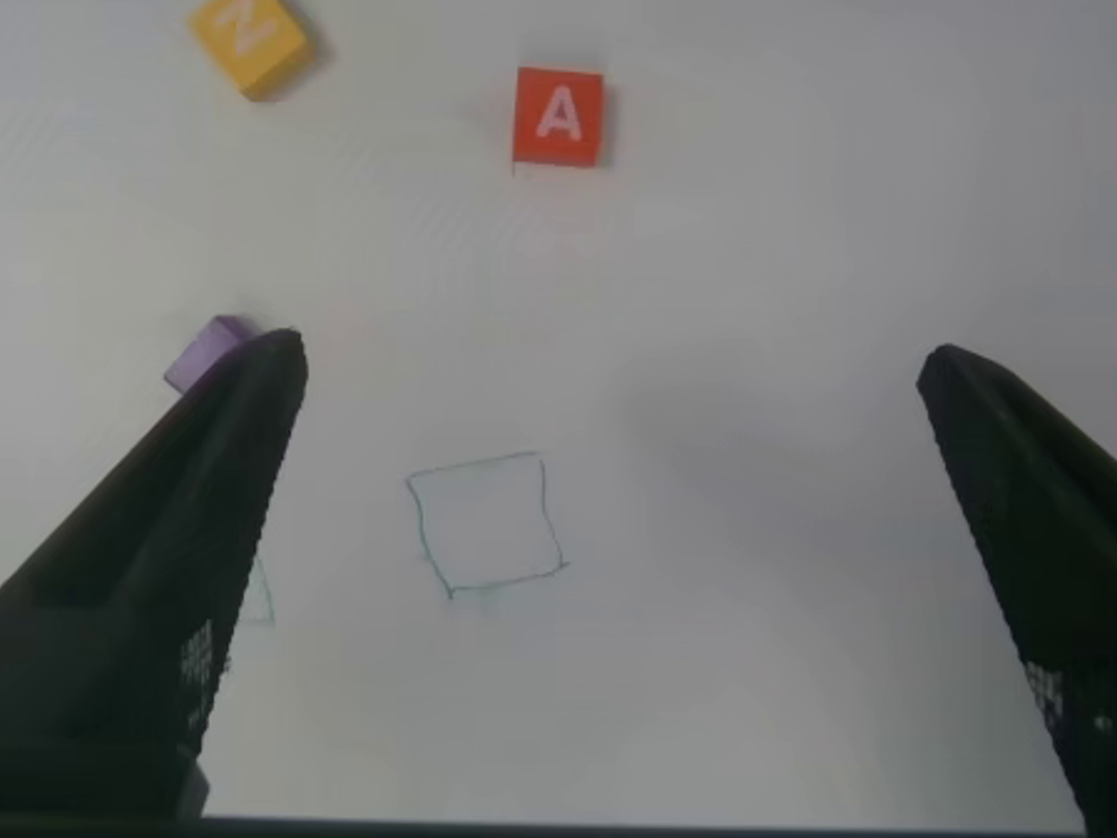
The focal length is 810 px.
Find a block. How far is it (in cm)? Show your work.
Location: (252, 38)
Edge pixels: (219, 63), (285, 10)
Size in the image = √((285 - 219)² + (63 - 10)²) = 85 px
True size ≈ 2.8 cm
Depth = focal length · true size / size in the image = 810 · 2.8 / 85 = 26.7 cm
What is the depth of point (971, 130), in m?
0.305
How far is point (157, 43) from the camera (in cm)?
28.2
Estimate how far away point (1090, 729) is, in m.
0.086
